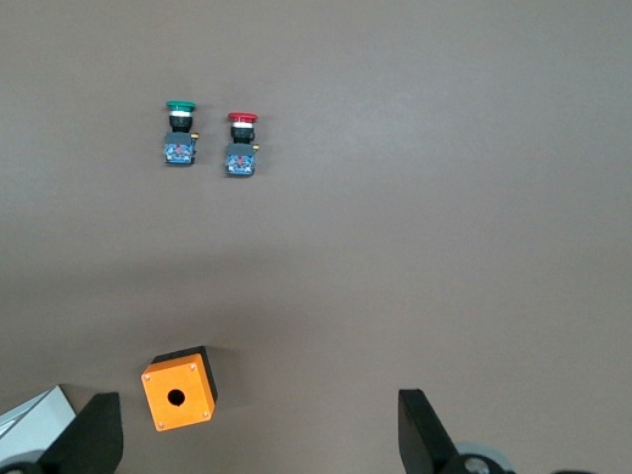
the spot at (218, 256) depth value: 63 cm
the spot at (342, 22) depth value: 60 cm
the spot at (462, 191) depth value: 64 cm
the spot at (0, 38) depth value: 58 cm
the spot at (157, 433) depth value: 66 cm
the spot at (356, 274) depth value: 65 cm
